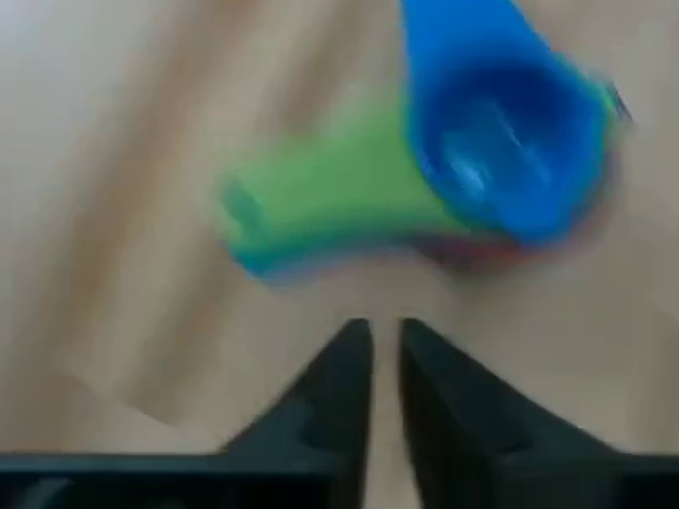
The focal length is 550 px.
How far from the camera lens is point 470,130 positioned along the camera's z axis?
195 millimetres

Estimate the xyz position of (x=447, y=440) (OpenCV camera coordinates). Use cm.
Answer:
(1.4, 2.5, 7.3)

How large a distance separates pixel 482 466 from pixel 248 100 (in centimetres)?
22.9

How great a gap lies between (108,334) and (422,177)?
15.4cm

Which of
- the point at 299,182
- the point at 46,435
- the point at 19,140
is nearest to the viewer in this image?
the point at 299,182

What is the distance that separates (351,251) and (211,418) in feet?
0.311

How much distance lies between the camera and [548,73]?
18.8cm

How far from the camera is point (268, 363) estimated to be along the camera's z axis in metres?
0.239

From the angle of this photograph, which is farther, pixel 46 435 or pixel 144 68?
pixel 144 68

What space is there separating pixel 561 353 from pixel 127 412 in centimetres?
19.2

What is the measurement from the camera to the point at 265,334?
0.242 meters

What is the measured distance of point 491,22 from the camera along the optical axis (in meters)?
0.190

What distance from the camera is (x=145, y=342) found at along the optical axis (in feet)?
0.787

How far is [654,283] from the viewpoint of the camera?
9.79 inches

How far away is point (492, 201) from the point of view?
18.7 centimetres

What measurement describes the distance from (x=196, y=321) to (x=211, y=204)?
0.175 feet

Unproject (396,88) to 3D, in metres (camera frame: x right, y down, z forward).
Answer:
(0.028, -0.080, 0.262)

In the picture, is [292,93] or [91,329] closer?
[91,329]

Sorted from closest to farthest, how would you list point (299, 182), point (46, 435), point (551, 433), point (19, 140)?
1. point (551, 433)
2. point (299, 182)
3. point (46, 435)
4. point (19, 140)

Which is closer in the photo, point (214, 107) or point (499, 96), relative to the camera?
point (499, 96)

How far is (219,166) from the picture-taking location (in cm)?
25.4

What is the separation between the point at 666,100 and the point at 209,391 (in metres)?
0.256

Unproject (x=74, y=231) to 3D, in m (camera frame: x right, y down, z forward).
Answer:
(-0.121, -0.010, 0.247)
